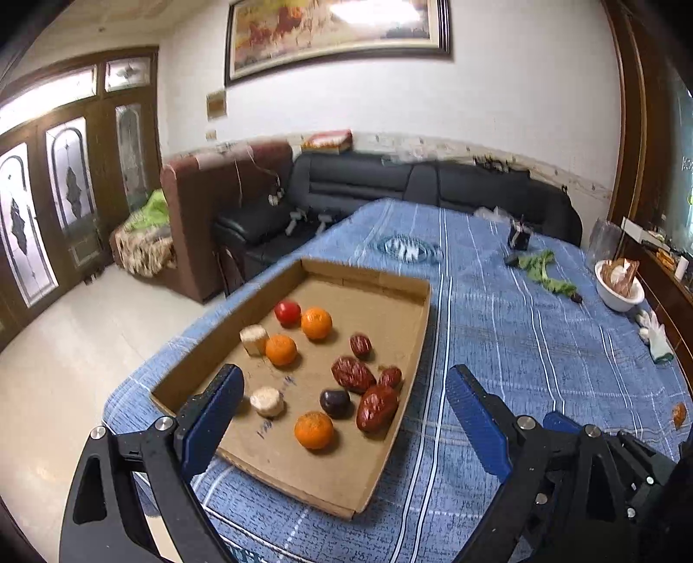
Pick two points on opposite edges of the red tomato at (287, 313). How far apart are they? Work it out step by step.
Actual size ≈ 3.2 cm
Endpoints: (275, 316), (301, 311)
Size in pixels = √((301 - 275)² + (316 - 311)²) = 26 px
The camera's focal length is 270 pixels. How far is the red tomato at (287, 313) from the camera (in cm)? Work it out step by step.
Distance = focal length × actual size / size in pixels = 270 × 3.2 / 26 = 33.2 cm
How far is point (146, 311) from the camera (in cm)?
151.4
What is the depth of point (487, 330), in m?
0.328
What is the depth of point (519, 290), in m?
0.404
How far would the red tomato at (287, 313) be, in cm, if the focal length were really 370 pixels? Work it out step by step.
Distance = focal length × actual size / size in pixels = 370 × 3.2 / 26 = 45.5 cm
